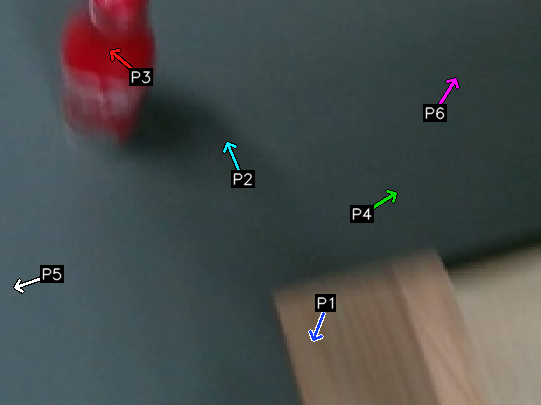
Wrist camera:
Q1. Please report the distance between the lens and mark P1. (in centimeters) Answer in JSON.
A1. {"estimate_cm": 31.0}

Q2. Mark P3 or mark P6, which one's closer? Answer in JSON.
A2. {"estimate": "mark P3"}

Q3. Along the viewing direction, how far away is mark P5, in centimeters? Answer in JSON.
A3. {"estimate_cm": 48.9}

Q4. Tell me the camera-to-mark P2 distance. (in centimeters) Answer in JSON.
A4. {"estimate_cm": 54.8}

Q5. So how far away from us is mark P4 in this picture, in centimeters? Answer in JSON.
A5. {"estimate_cm": 57.2}

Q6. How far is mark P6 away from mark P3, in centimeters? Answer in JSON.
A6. {"estimate_cm": 31.3}

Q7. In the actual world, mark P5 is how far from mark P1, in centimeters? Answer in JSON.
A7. {"estimate_cm": 25.4}

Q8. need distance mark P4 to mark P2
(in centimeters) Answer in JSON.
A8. {"estimate_cm": 12.9}

